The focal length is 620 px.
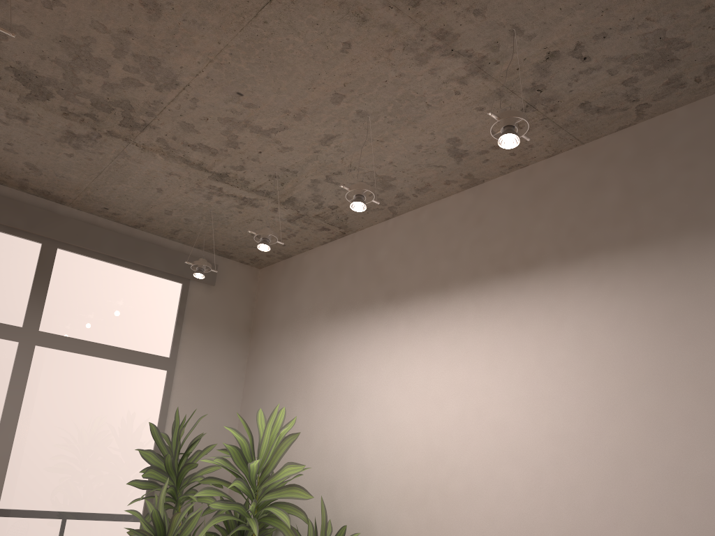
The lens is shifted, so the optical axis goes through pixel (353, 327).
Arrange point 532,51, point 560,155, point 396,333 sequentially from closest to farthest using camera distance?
point 532,51 → point 560,155 → point 396,333

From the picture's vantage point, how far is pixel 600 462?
251 cm

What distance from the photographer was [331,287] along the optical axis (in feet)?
14.2

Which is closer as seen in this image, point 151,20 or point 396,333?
point 151,20

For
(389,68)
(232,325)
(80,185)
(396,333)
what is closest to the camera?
(389,68)

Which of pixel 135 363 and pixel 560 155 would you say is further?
pixel 135 363

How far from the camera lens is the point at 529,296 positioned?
298 cm

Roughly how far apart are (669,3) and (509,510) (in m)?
2.09

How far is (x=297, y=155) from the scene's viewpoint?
131 inches

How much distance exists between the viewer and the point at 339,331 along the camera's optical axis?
4.15 meters

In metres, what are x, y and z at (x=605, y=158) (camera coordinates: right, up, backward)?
(1.16, 0.77, -2.82)

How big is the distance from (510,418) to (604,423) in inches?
18.7

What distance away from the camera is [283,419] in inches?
133

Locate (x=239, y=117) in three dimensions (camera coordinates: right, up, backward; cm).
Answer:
(-55, 103, -301)

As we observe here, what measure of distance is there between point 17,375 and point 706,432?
3.88 metres

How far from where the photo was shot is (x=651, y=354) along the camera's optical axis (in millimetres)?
2453

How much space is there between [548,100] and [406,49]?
0.68 metres

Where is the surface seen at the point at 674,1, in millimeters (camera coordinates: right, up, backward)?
(1077, 1091, -2060)

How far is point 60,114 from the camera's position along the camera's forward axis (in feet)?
10.3

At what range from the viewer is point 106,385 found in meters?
4.34

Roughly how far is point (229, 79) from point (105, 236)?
2.14m

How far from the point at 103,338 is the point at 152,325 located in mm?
371

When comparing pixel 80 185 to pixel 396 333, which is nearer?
pixel 396 333
